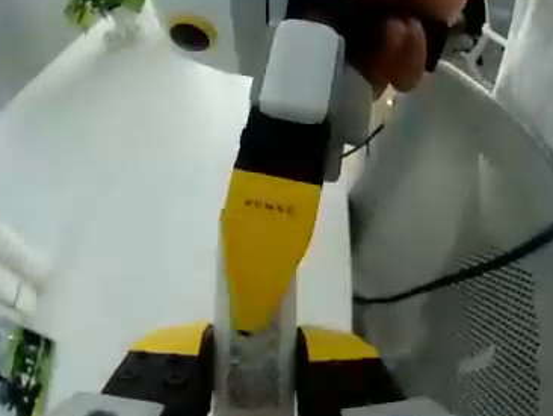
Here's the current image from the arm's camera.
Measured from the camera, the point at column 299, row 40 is 0.086 m away.
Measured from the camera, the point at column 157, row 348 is 0.086 m away.
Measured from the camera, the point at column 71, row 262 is 0.347 m away.
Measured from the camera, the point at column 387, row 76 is 0.129 m away.
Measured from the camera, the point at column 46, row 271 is 0.336 m away.
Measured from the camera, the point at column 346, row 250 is 0.297 m away.
